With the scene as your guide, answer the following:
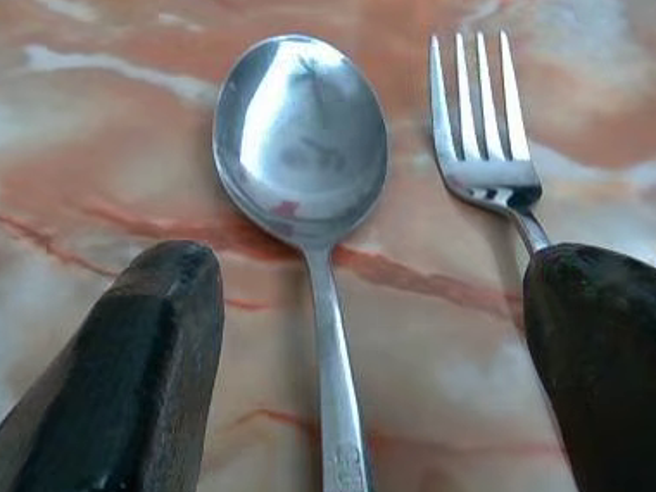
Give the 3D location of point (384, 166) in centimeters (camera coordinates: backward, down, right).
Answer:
(-16.2, -1.8, 1.3)

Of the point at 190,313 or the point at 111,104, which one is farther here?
the point at 111,104

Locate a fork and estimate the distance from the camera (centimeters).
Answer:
(484,132), 18.5 centimeters

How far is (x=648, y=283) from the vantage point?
0.081 meters

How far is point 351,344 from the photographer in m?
0.137

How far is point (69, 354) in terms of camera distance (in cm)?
6.8

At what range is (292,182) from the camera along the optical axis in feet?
0.492

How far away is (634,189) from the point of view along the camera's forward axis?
178mm

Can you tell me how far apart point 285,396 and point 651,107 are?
14.1 centimetres

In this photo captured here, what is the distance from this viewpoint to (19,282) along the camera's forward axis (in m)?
0.141

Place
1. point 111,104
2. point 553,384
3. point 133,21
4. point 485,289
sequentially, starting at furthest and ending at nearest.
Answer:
point 133,21, point 111,104, point 485,289, point 553,384

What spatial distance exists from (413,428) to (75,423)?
3.09 inches

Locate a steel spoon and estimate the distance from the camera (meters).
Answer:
(302,147), 0.153 meters

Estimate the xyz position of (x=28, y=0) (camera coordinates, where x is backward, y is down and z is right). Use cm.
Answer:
(-22.0, -8.0, -9.8)

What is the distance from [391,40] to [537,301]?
13.5 cm

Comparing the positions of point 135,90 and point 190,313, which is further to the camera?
point 135,90

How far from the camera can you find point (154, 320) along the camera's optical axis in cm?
7.2

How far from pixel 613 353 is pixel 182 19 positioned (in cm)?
18.0

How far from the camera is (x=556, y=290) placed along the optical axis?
0.315 feet
